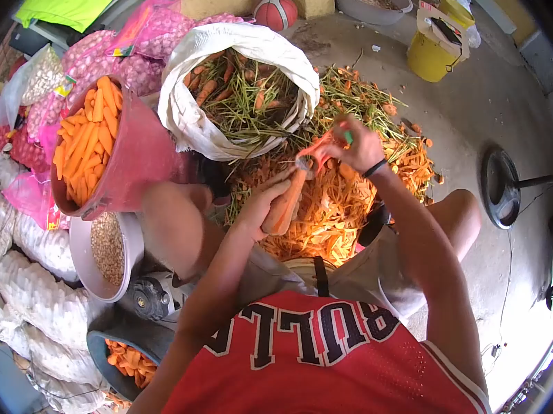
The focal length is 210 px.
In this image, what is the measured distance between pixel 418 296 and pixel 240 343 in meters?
0.32

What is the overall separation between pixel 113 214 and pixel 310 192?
1.05m

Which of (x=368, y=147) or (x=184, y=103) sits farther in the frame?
(x=184, y=103)

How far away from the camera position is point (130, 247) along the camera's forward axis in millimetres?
752

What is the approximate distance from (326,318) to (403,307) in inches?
6.84

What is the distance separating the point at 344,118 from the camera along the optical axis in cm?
35.0

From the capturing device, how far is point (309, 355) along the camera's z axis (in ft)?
0.77

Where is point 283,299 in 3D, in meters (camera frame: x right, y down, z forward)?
(0.012, 0.156, 0.337)

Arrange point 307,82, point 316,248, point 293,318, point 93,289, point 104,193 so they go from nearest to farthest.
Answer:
point 293,318 < point 104,193 < point 307,82 < point 316,248 < point 93,289

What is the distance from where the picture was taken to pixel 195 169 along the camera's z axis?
2.819 feet

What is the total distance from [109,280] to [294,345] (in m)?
1.19

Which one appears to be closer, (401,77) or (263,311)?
(263,311)

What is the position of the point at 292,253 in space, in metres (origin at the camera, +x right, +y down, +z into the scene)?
(0.053, 0.156, 0.708)

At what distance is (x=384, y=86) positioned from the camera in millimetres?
874

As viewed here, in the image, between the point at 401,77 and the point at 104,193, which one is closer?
the point at 104,193

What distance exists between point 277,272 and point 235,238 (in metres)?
0.15

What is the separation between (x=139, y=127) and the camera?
0.46 metres

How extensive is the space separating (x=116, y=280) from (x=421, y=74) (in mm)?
2126

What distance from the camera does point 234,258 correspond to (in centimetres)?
36.2

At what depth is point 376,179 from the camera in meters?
0.36

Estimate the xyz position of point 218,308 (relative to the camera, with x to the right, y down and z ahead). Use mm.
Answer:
(-99, 174, 327)

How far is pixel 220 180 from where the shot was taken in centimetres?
87.0

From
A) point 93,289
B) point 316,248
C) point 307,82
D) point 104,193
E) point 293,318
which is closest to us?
point 293,318
